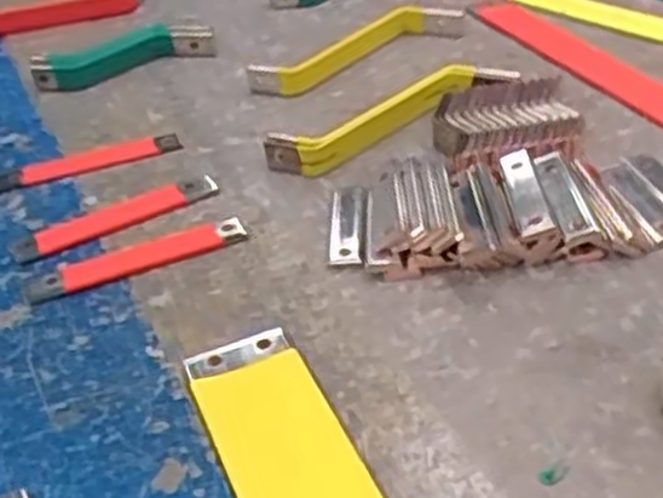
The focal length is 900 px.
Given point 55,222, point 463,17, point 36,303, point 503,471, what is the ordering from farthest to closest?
1. point 463,17
2. point 55,222
3. point 36,303
4. point 503,471

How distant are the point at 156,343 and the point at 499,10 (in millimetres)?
625

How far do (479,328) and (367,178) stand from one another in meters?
0.203

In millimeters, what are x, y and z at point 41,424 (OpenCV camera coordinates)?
(-200, 121, 617)

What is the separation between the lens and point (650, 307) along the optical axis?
0.660 metres

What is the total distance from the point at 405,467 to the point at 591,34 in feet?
2.068

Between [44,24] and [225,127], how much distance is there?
0.362 metres

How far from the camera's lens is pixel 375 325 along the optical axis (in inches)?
26.24

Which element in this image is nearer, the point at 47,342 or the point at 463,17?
the point at 47,342

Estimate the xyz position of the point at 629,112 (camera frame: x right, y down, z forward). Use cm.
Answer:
(28.8, -13.2, 88.8)

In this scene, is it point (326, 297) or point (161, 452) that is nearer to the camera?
point (161, 452)

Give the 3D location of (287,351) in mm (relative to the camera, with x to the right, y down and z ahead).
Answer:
(-32, 74, 644)

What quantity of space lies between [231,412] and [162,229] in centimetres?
23.7

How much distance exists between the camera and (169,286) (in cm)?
72.3

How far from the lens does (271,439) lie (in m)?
0.582

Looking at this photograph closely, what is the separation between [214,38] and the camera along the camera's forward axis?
1033mm

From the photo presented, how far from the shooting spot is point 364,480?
0.551 m

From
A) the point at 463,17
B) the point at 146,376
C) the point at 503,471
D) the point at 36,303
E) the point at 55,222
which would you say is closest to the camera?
the point at 503,471

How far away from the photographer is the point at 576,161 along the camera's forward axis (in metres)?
0.778

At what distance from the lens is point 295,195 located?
2.678ft

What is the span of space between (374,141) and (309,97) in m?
0.118

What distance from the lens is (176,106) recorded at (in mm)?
944

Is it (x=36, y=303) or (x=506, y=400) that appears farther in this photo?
(x=36, y=303)
